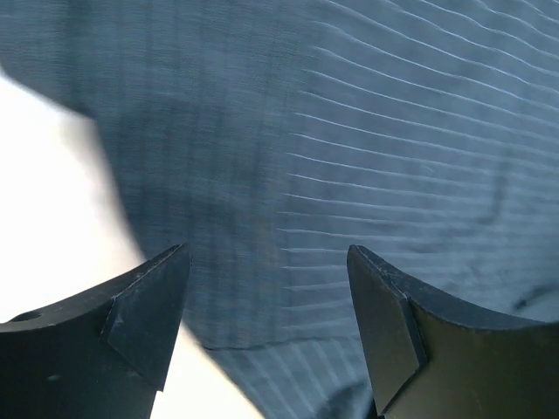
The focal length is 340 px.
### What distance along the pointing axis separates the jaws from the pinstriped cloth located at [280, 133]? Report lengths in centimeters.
7.0

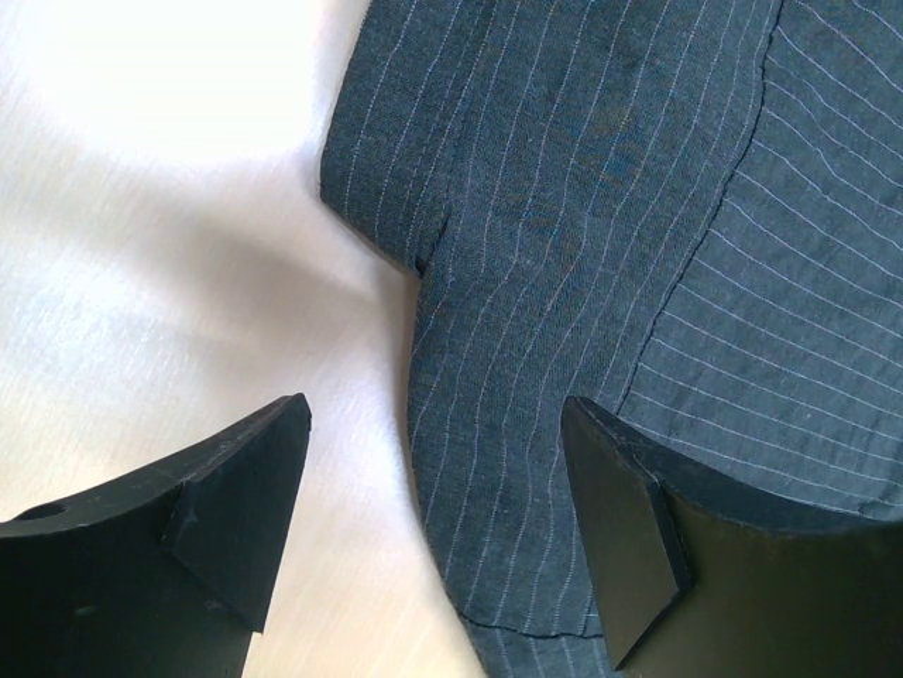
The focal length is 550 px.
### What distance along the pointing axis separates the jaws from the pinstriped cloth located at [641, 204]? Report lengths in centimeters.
7.9

